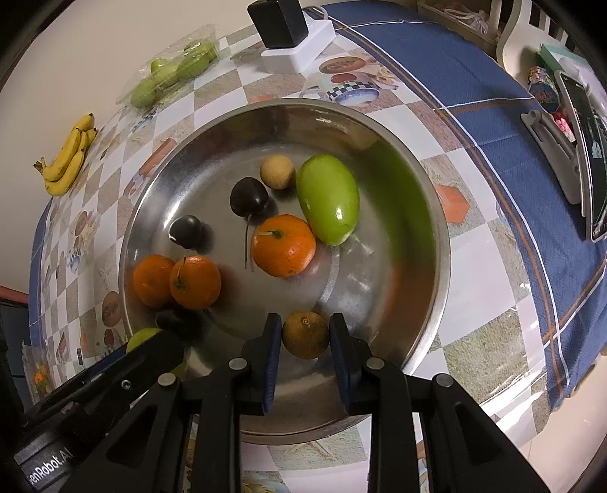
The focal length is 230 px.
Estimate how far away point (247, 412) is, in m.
0.065
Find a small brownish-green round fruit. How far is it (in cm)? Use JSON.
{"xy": [305, 334], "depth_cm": 11.1}
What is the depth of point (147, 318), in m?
0.151
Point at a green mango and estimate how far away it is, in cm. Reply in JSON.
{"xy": [329, 197], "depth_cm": 11.9}
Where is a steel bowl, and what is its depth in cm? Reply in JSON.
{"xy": [442, 242], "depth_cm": 10.0}
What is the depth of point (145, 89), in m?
0.223
